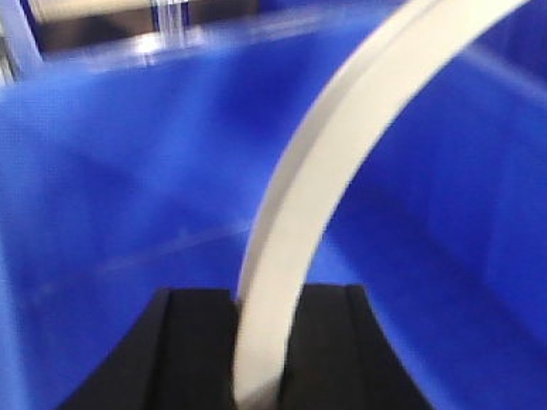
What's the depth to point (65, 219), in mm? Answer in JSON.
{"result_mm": 478}
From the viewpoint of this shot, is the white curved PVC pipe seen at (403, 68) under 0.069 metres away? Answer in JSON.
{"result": false}
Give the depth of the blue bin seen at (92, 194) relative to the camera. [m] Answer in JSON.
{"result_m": 0.477}
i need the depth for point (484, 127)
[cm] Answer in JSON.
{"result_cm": 44.8}
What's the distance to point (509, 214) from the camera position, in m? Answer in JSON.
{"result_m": 0.452}
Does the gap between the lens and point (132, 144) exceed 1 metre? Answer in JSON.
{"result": false}
